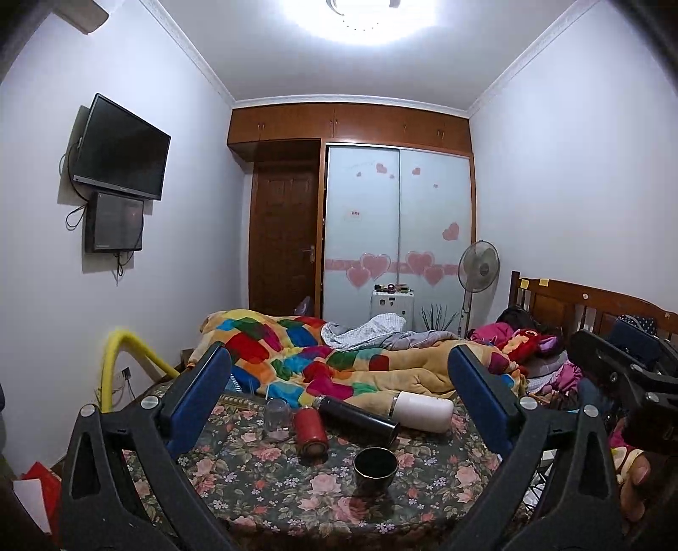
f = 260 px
> Find the floral table. Give the pixel, then the depth in feet. It may not be in the frame, in which case answer 'NOT_FOUND'.
(x=263, y=488), 1.1 feet
> Depth of point (x=375, y=257) from the viewer in feet?
About 7.9 feet.
> Please determine whether point (x=197, y=341) is closer to the camera than point (x=471, y=324). Return a boolean.
True
